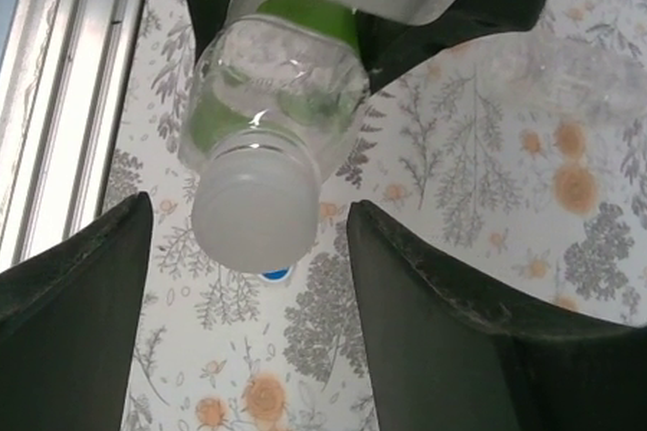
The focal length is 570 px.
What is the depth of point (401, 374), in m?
0.097
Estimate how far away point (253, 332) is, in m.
0.406
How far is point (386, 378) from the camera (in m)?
0.108
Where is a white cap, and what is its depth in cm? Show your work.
Location: (256, 201)
Edge pixels: (251, 272), (261, 133)
Size in the image = √((261 - 251)² + (272 - 133)²) = 139 px
Actual size ≈ 3.7 cm
Distance = focal length × actual size / size in the image = 570 × 3.7 / 139 = 15.2 cm
